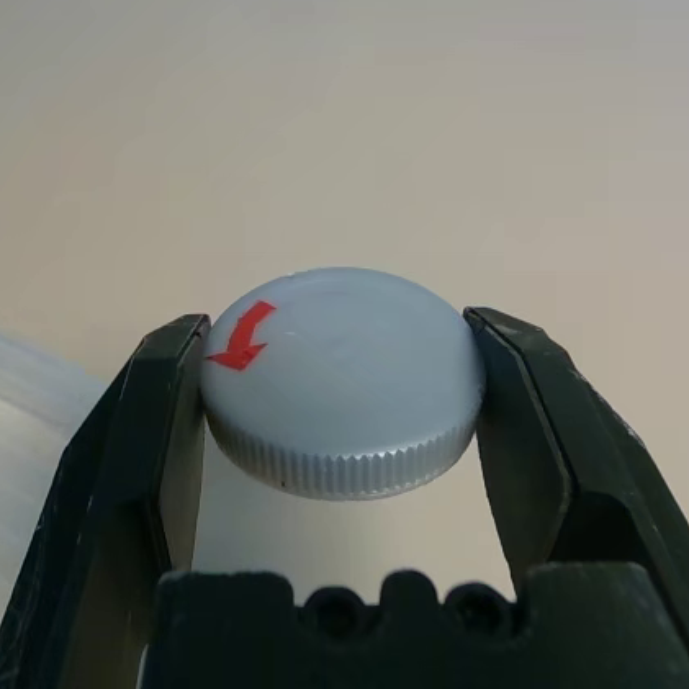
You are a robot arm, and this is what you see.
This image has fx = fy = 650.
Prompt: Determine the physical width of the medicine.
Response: 1.9 in.

